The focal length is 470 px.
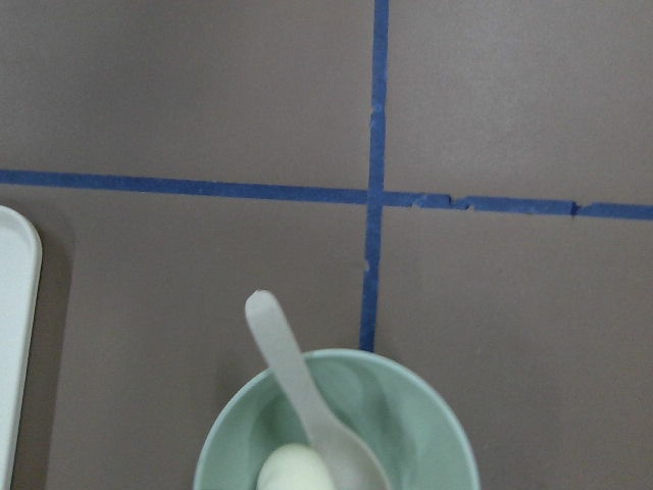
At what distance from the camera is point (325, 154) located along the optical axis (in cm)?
31.2

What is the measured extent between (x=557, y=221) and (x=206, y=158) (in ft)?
0.758

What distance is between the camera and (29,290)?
29.4cm

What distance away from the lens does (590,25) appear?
323 millimetres

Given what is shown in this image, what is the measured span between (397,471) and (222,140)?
0.230 metres

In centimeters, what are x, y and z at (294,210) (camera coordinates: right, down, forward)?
(-2.2, -2.1, 30.6)

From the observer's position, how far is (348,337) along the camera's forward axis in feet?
0.955

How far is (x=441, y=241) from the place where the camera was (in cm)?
30.0

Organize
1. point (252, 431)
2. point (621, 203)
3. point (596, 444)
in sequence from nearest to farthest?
point (252, 431) → point (596, 444) → point (621, 203)

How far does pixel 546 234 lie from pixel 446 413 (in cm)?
13.9

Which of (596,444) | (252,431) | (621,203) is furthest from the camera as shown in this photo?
(621,203)

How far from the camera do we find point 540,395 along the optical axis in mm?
283

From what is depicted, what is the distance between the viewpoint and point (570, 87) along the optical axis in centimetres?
31.5

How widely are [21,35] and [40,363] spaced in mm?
230

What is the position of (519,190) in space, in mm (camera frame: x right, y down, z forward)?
(124, -34, 304)

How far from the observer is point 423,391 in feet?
0.766

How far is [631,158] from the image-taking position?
1.004ft

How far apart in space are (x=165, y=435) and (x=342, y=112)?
0.762ft

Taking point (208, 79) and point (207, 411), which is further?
point (208, 79)

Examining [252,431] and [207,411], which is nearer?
[252,431]

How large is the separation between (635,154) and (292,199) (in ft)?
0.739

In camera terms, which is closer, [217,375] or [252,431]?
[252,431]

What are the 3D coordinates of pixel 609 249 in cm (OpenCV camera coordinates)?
(17.7, 0.4, 29.7)
